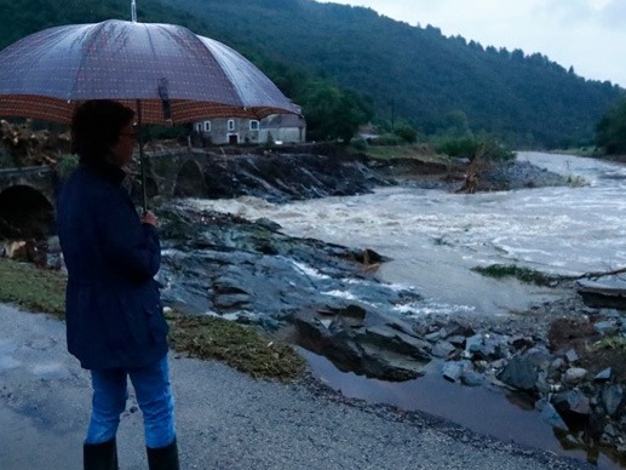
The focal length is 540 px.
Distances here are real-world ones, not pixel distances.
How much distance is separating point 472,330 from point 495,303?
3156mm

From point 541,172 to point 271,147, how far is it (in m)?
27.3

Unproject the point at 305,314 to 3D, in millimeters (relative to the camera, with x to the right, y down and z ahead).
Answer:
(-119, 1341, 9161)

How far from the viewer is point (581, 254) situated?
1753cm

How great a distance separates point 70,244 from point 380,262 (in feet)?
46.8

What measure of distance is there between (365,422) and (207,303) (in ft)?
21.3

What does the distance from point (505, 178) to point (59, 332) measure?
45320 millimetres

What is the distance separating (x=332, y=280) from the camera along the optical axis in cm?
1378

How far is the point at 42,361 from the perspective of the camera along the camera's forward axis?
5.24m

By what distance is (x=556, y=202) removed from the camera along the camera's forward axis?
3189 centimetres

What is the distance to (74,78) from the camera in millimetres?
2834

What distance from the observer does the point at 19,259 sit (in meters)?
11.8

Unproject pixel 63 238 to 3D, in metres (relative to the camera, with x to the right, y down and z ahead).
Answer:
(-1.10, 0.01, 2.43)

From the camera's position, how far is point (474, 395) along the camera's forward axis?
6256 mm

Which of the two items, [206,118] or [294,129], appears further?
[294,129]

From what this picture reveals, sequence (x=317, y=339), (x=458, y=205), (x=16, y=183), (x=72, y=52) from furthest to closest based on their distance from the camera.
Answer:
(x=458, y=205) → (x=16, y=183) → (x=317, y=339) → (x=72, y=52)

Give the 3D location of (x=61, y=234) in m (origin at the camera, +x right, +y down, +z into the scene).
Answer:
(-1.13, 0.00, 2.47)

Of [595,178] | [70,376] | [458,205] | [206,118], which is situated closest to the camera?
[206,118]

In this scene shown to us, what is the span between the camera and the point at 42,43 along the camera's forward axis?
3207mm

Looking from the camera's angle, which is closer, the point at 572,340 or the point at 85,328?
the point at 85,328

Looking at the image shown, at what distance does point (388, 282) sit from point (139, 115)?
11.0 metres

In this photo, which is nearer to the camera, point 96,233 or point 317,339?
point 96,233

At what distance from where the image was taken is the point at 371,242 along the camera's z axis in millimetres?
20142
